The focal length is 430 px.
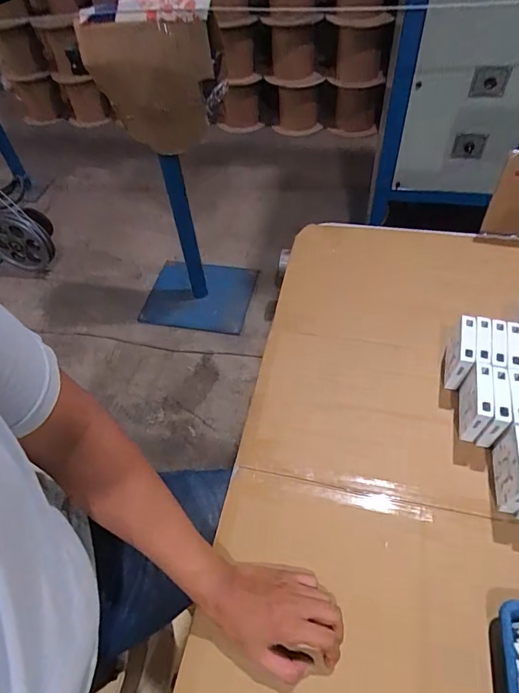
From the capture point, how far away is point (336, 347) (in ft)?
2.523

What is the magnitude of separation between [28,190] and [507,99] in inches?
89.18

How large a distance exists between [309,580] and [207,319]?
132.4 centimetres

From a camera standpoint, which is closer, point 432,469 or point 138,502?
point 138,502

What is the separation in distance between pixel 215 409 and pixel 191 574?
1.034 m

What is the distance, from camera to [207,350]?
1.693 metres

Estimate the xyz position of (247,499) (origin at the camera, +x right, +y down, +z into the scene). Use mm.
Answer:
(-18, 222, 632)

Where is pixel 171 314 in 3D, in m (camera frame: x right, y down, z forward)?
(-0.368, -0.131, 1.784)

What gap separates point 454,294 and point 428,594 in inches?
19.66

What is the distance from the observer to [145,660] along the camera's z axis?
827mm

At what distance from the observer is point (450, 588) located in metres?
0.535

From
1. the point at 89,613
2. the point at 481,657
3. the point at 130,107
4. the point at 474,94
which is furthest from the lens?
the point at 474,94

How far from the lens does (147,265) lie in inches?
79.63

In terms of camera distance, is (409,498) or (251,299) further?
(251,299)

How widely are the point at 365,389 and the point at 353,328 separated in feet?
0.408

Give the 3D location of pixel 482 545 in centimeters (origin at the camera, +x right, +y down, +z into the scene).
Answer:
(28.7, 25.6, 56.5)

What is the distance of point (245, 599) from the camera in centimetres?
49.9

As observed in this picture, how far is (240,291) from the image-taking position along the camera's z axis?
1.820 m

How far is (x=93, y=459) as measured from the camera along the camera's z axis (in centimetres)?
43.4

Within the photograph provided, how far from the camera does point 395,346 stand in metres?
0.762

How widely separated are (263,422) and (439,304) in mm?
393

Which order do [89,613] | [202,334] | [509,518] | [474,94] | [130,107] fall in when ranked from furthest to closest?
[202,334], [474,94], [130,107], [509,518], [89,613]

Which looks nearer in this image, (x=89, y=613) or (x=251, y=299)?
(x=89, y=613)
